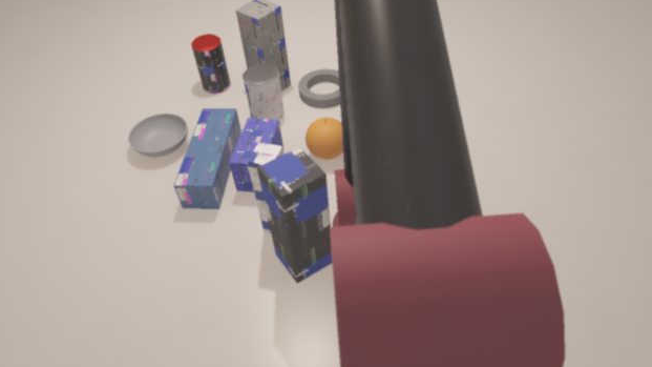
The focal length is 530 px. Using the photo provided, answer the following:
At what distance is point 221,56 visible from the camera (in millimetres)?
1159

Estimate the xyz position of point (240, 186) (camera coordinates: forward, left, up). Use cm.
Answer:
(98.8, 16.0, -0.6)

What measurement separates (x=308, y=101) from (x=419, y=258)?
3.086 feet

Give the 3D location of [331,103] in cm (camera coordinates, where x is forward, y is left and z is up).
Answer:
(114.7, -1.1, 17.4)

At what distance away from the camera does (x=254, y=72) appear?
1.07 metres

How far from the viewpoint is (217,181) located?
95.6cm

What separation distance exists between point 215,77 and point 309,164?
0.54 metres

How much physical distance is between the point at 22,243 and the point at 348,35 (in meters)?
0.84

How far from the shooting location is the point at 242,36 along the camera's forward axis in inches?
44.01

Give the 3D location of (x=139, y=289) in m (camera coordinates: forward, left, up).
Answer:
(0.862, 0.306, -0.173)

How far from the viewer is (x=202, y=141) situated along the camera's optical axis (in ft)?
3.31

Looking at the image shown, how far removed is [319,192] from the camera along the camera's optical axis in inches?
29.19

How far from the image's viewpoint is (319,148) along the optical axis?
1.00 metres

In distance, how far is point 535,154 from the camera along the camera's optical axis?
3.351 feet

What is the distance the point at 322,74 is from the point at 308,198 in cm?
54.2

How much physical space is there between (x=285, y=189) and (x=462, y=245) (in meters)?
0.48

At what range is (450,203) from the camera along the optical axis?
0.27 m
